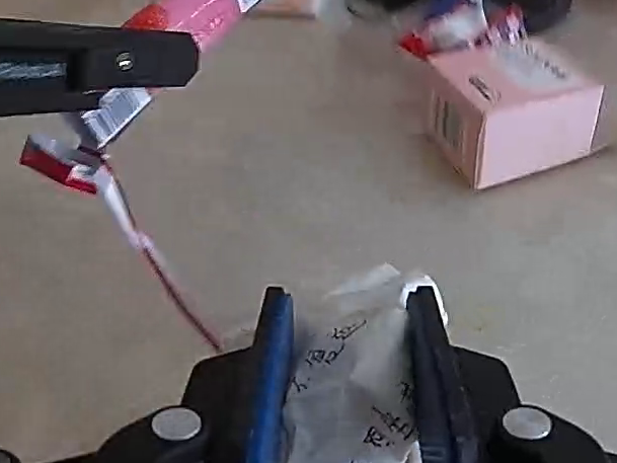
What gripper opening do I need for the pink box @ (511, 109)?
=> 3.7 inches
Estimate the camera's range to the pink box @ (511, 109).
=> 11.2 inches
